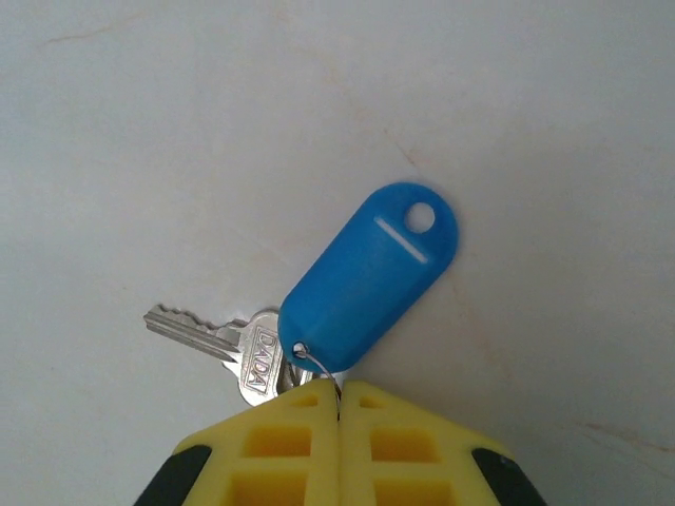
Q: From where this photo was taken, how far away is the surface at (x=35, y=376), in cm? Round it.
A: Roughly 14 cm from the viewpoint.
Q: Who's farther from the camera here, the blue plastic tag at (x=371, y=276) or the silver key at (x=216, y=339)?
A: Probably the silver key.
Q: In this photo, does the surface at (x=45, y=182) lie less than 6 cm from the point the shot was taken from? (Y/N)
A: N
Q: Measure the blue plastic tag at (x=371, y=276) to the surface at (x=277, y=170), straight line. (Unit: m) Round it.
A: 0.03 m
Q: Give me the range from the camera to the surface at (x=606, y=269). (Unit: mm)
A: It's 75 mm away.
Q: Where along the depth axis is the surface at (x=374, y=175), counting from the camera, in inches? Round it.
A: Its depth is about 3 in.
